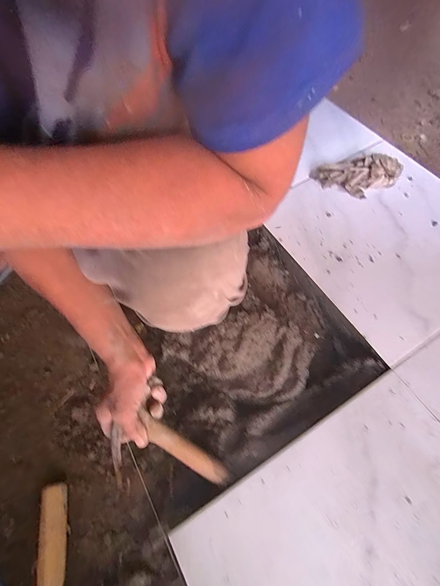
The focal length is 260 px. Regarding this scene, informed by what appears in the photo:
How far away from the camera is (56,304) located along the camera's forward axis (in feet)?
1.112

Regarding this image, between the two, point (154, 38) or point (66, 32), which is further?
point (154, 38)

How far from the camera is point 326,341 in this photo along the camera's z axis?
1.610ft

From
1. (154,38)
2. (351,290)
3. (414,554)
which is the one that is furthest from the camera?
(351,290)

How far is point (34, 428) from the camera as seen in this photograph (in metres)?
0.472

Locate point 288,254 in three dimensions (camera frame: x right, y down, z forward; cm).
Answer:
(13.6, -7.6, 52.2)

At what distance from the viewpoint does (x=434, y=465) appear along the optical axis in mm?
358

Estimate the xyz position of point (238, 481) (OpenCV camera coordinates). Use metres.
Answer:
(0.026, 0.265, 0.370)

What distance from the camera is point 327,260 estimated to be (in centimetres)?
50.8

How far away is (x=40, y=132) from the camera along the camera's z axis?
17.3 centimetres

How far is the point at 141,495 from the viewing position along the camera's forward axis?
40.8 cm

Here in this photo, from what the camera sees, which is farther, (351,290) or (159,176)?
(351,290)

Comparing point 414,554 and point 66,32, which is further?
point 414,554

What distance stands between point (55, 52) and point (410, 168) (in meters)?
0.703

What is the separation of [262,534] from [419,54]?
1388 millimetres

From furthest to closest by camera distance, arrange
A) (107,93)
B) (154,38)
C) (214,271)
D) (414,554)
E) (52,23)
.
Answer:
1. (414,554)
2. (214,271)
3. (107,93)
4. (154,38)
5. (52,23)

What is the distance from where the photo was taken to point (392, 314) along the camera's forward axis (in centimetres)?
46.0

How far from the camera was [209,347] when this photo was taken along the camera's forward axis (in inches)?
16.71

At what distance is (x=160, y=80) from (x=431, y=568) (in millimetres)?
579

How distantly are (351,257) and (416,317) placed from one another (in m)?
0.150

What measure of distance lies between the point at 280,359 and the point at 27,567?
0.480 metres

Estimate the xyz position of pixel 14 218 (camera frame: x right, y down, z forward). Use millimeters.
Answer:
(-109, -40, 140)

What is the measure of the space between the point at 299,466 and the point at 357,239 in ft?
1.357
